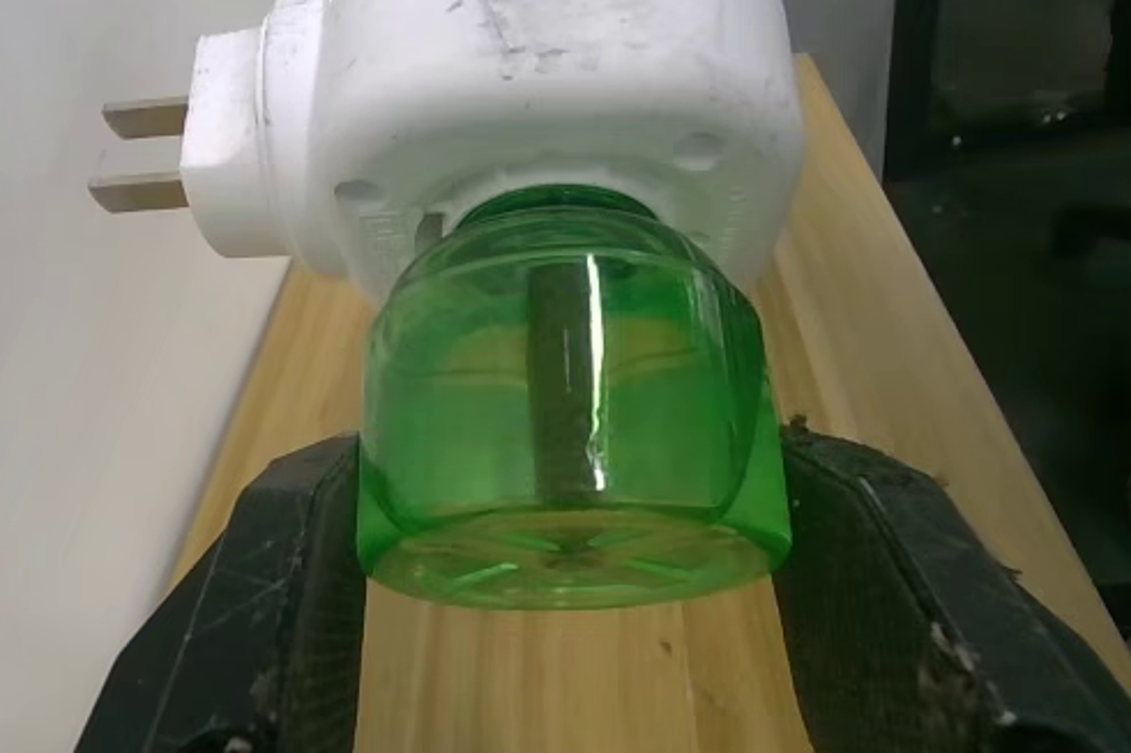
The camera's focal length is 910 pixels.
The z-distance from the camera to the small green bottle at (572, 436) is 0.074 m.
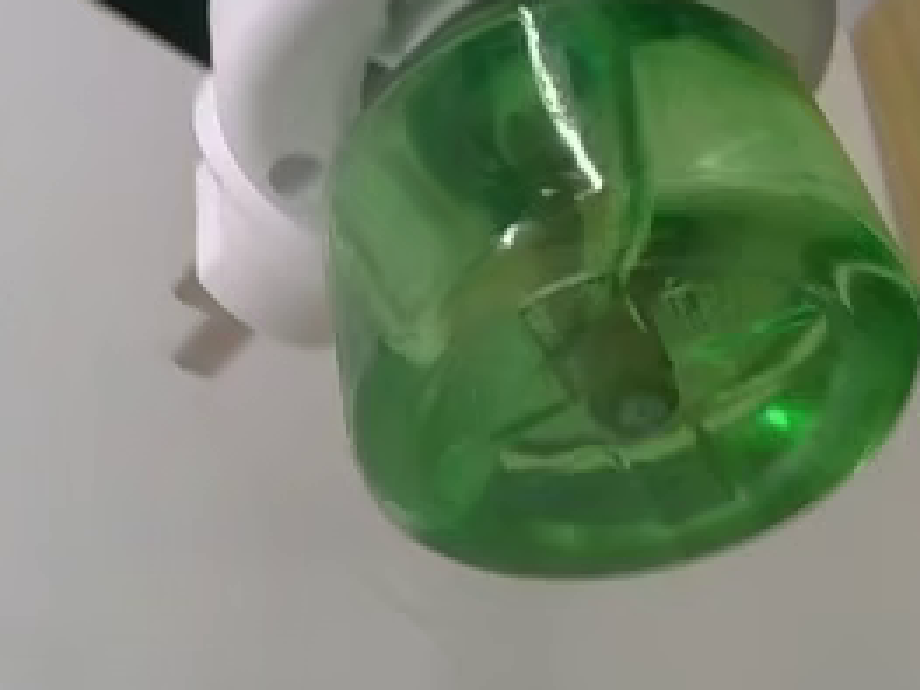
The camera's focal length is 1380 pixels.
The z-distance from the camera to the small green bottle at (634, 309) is 0.099 m.
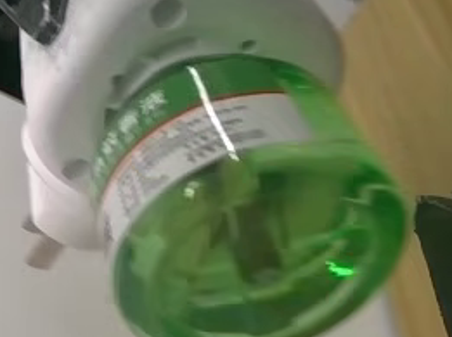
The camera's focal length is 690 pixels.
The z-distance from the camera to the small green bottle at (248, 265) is 0.100 m.
